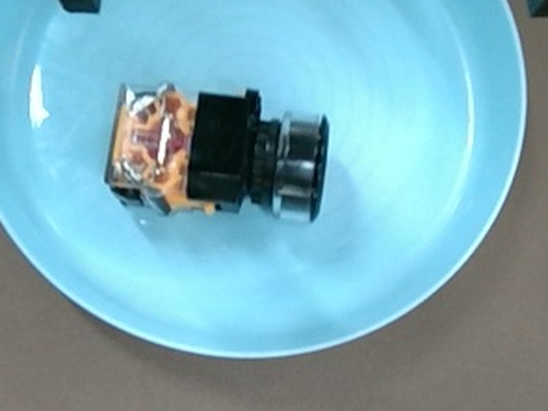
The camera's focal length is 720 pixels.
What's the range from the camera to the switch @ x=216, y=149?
approx. 22.2cm
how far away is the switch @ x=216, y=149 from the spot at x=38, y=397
approx. 10.1cm
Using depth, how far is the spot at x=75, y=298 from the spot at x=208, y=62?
approx. 9.5cm
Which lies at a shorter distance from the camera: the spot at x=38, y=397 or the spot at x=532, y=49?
the spot at x=38, y=397
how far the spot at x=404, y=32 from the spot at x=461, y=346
approx. 11.4cm
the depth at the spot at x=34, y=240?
approx. 23.0cm
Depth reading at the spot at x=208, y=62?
approx. 25.7cm
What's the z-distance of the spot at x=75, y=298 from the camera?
approx. 22.2cm
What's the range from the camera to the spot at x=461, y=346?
approx. 24.4cm
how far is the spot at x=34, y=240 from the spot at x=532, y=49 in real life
approx. 19.1cm
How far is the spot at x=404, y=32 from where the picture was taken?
approx. 26.4cm
